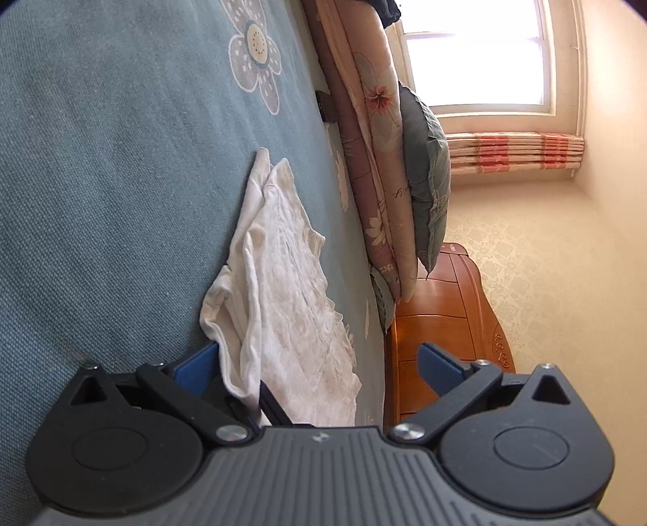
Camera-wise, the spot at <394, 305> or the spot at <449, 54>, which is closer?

spot at <394, 305>

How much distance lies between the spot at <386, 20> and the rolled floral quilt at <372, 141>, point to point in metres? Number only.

0.41

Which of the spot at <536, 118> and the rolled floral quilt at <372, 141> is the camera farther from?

spot at <536, 118>

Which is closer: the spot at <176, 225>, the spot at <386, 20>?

spot at <176, 225>

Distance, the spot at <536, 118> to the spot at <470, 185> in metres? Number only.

0.95

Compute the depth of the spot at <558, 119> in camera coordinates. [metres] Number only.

1.81

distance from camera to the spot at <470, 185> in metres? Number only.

2.45

